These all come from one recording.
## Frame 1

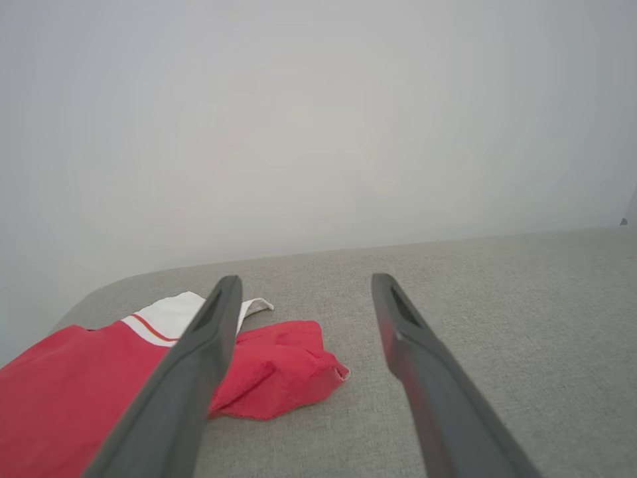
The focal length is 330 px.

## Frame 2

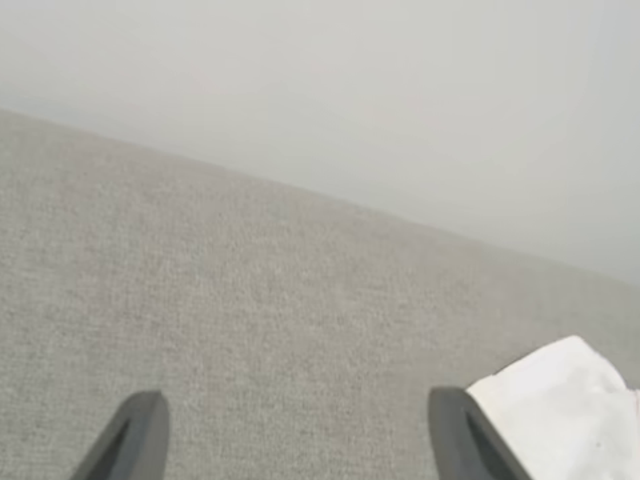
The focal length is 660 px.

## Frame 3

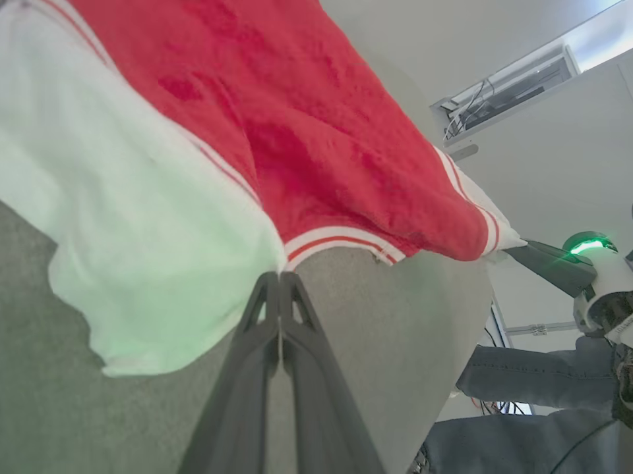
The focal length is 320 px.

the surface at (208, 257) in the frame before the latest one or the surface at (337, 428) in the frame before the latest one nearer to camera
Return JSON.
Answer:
{"value": "surface at (337, 428) in the frame before the latest one"}
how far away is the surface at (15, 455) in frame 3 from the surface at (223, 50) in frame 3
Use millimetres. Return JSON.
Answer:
{"value_mm": 204}
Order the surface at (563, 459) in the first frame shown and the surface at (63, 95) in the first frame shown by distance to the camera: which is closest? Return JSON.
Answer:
{"value": "surface at (563, 459) in the first frame shown"}
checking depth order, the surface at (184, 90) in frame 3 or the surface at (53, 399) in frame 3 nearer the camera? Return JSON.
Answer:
{"value": "surface at (53, 399) in frame 3"}
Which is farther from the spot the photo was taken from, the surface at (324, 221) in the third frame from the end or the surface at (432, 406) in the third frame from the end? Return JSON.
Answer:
{"value": "surface at (324, 221) in the third frame from the end"}
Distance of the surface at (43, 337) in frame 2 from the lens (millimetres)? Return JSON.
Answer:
{"value_mm": 229}
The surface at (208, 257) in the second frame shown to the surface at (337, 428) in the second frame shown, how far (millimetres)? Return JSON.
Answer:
{"value_mm": 102}
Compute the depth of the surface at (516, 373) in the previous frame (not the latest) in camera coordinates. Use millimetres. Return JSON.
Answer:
{"value_mm": 288}
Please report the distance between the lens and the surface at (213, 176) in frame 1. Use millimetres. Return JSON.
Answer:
{"value_mm": 518}
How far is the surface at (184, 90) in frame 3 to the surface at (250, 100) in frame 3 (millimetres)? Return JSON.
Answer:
{"value_mm": 38}
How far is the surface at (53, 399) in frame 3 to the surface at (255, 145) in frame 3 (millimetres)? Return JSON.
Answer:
{"value_mm": 147}
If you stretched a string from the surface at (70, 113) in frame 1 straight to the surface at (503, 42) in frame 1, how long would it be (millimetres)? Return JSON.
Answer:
{"value_mm": 644}
